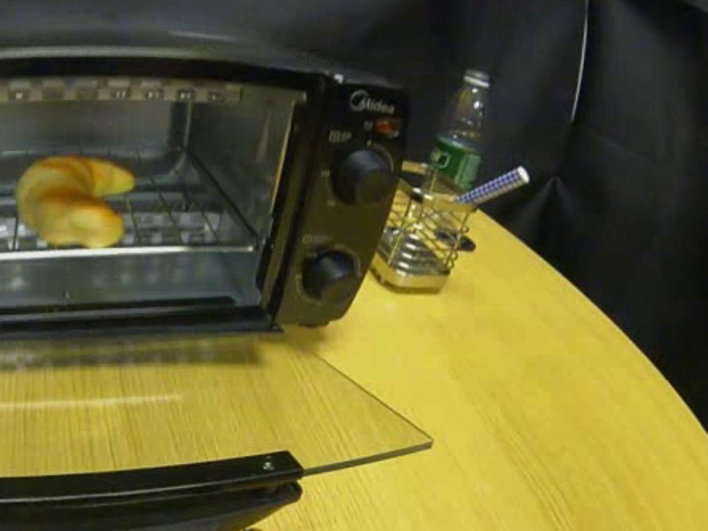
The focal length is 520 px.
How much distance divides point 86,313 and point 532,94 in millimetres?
852

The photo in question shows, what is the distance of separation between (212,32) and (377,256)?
370 millimetres

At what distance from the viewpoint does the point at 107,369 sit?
0.249 meters

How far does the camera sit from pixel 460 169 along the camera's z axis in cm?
54.0

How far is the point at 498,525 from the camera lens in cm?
24.2

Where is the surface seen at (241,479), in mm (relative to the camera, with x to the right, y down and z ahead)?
(-30, 73, 139)

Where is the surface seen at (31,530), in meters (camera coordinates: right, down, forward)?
(-0.085, 0.087, 0.104)

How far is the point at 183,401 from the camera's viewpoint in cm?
24.9

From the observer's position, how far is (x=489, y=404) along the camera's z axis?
33.0cm

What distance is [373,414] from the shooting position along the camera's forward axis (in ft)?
0.942

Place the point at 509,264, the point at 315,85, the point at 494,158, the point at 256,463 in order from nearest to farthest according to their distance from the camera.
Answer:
the point at 256,463
the point at 315,85
the point at 509,264
the point at 494,158

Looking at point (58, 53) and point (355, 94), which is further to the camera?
point (355, 94)

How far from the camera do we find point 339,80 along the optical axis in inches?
9.12

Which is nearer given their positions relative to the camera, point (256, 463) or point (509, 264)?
point (256, 463)

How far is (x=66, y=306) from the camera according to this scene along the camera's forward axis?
0.237 metres

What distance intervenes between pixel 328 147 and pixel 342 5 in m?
0.486

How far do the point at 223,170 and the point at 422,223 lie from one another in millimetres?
158

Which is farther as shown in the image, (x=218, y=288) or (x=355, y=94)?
(x=218, y=288)

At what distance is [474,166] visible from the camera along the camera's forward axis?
0.544 metres

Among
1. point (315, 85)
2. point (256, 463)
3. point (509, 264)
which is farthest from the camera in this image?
point (509, 264)

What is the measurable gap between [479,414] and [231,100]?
0.836 ft

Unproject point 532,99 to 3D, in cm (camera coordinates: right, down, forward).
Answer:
(35.1, -33.1, 83.6)

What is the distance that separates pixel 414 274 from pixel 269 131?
0.196 meters
